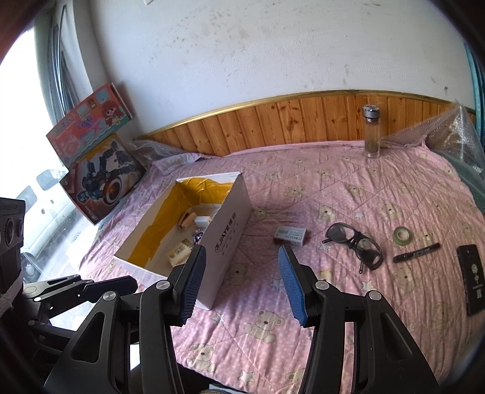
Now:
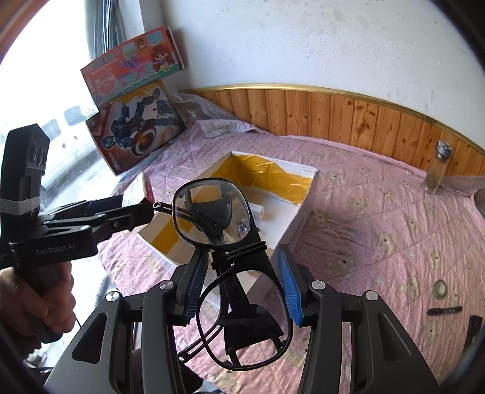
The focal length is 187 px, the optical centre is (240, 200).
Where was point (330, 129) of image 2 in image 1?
[264, 136]
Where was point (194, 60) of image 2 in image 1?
[139, 109]
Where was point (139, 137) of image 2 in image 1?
[107, 188]
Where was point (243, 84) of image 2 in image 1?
[183, 120]
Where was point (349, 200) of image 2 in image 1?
[286, 190]
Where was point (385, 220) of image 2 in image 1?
[324, 195]
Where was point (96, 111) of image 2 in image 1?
[66, 171]
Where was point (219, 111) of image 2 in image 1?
[169, 149]
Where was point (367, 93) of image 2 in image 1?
[286, 93]
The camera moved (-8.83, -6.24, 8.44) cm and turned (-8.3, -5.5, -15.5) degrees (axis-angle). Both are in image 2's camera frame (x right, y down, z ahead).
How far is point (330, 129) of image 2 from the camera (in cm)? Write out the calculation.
Match in image 1: (264, 136)
Lens distortion: too large to triangulate
Depth by eye ~ 63.0 cm
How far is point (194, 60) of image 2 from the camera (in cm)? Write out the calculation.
Match in image 1: (139, 109)
Lens distortion: too large to triangulate
Depth by eye ~ 74.7 cm
